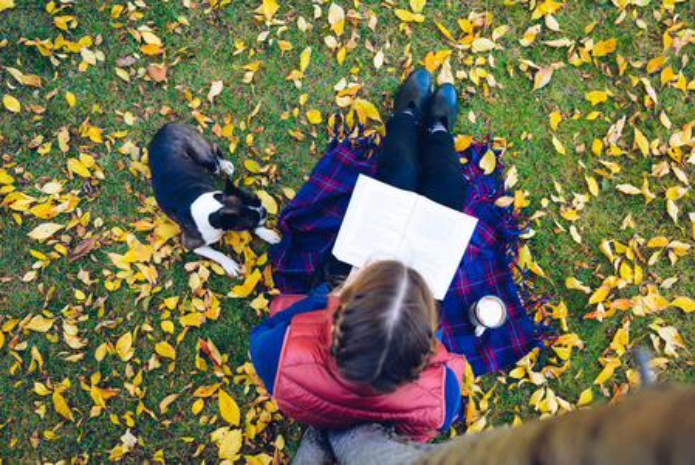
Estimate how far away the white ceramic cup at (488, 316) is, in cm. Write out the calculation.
Edge pixels: (470, 322), (505, 305)
Real span ≈ 26.9 cm
Apparent span = √((505 − 470)² + (322 − 305)²) = 39 px
Focal length ≈ 380 px
Depth = focal length × real span / apparent span = 380 × 26.9 / 39 = 262.1 cm
